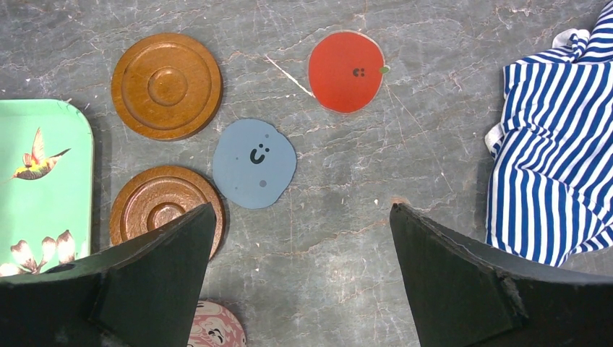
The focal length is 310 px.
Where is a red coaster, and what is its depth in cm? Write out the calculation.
Position in the image: (345, 71)
Edge pixels: (327, 108), (362, 34)
Apparent span = sqrt((362 - 327)^2 + (108 - 34)^2) = 82 px
Real span ≈ 8.8 cm
Depth = focal length * real span / apparent span = 310 * 8.8 / 82 = 33.3 cm
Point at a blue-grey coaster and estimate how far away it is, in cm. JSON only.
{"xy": [254, 162], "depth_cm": 31.0}
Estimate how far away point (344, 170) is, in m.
0.312
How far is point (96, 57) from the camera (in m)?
0.322
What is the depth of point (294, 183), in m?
0.311
